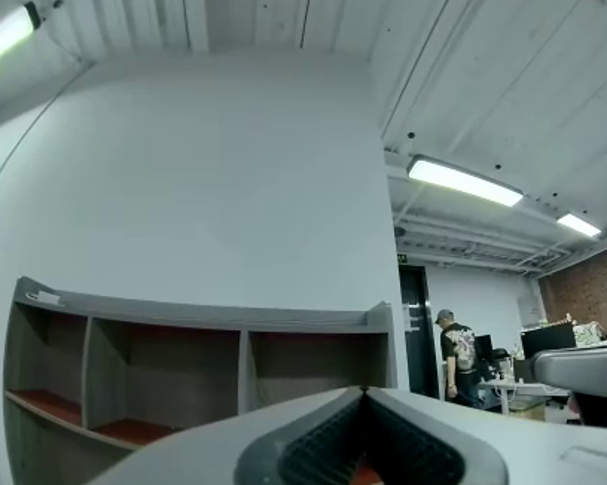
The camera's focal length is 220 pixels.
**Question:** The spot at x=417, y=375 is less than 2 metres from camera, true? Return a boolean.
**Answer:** False

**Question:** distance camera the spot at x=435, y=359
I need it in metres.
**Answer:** Roughly 2.72 metres

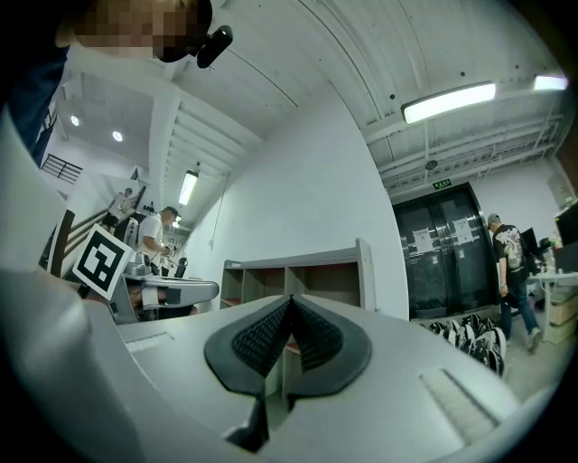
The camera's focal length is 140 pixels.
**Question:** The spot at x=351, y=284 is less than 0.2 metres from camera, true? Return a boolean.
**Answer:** False

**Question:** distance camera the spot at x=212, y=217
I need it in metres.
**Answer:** Roughly 2.01 metres

